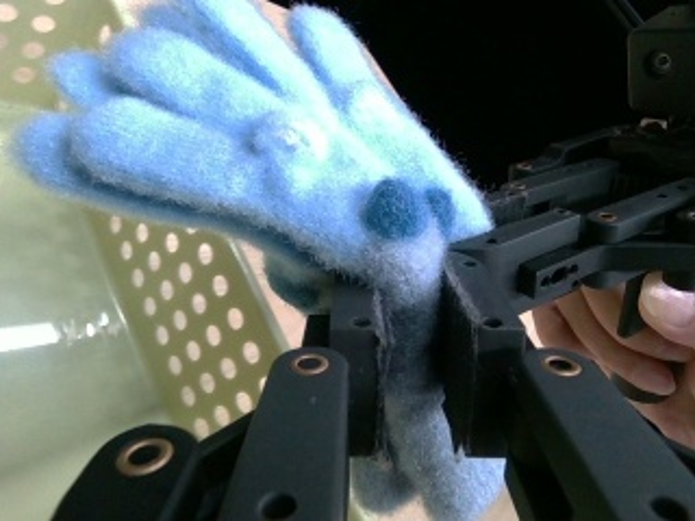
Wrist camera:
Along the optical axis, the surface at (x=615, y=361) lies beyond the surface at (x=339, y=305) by 97 millimetres.
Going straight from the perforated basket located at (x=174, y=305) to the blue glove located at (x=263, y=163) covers 141 millimetres.
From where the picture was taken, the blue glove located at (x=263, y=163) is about 88 millimetres away.
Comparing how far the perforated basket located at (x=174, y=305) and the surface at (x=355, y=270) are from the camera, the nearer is the surface at (x=355, y=270).
